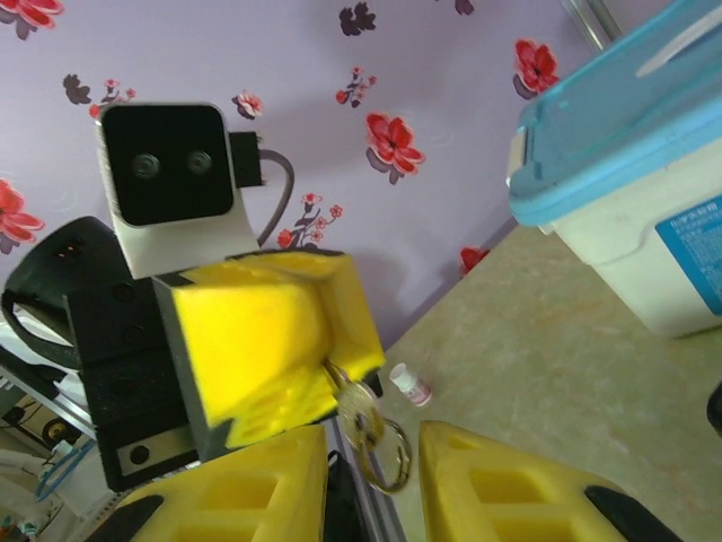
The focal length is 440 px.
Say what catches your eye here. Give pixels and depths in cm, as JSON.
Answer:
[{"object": "tiny brass padlock", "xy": [360, 416], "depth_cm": 9.5}]

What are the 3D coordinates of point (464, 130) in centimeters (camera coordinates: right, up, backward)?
(16.7, 23.6, -73.3)

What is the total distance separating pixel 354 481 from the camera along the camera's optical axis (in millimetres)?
504

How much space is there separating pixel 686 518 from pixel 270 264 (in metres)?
0.302

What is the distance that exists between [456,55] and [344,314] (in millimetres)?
721

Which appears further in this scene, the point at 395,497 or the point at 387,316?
the point at 387,316

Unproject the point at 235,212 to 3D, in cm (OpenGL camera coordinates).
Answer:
(-5.1, 2.3, -17.2)

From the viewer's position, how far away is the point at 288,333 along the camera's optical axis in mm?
94

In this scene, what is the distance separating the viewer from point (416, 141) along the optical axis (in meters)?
0.723

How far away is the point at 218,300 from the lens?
0.099 meters

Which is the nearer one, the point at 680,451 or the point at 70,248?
the point at 70,248

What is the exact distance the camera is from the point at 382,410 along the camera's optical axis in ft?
1.919

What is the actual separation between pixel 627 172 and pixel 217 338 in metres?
0.255

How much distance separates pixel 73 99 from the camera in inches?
24.17

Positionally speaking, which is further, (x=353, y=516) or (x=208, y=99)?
(x=208, y=99)

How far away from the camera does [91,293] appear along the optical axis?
0.142m

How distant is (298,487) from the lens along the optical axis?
66mm

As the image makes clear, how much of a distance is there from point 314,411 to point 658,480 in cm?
28.7
